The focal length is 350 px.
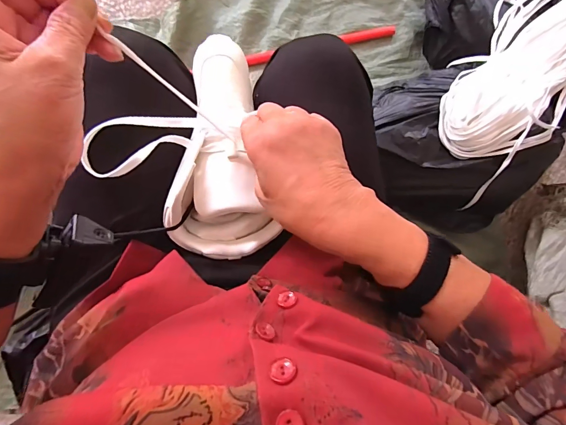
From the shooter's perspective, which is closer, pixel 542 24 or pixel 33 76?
pixel 33 76

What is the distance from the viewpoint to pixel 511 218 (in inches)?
33.91

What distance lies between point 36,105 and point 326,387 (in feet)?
0.65

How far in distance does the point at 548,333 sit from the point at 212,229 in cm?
29.6

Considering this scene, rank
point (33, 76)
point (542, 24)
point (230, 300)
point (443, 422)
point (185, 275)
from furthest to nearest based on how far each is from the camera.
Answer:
point (542, 24) → point (185, 275) → point (230, 300) → point (33, 76) → point (443, 422)

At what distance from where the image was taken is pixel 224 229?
362 mm

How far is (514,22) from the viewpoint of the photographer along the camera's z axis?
0.71 m

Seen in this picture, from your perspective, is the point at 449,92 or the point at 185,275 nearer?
the point at 185,275

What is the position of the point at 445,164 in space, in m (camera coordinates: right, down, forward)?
(0.315, -0.093, 0.655)

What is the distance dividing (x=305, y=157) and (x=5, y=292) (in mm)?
215

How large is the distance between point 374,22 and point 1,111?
888 millimetres

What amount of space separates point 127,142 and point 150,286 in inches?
5.60

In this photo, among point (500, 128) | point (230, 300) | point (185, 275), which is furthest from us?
point (500, 128)

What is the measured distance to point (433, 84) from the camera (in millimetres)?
703

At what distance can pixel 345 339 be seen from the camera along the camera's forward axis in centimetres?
20.9

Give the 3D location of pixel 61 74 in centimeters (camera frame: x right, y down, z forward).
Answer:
(-11.6, -7.3, 19.3)

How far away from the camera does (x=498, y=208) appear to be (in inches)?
29.62

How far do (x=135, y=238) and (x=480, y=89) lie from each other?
64.7 centimetres

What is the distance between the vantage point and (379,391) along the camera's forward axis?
0.538 ft

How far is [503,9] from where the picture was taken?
722 mm

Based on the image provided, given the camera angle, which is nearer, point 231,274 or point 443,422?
point 443,422

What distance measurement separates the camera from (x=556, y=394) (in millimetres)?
213

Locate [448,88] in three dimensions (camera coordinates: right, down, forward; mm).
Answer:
(330, -248, 674)
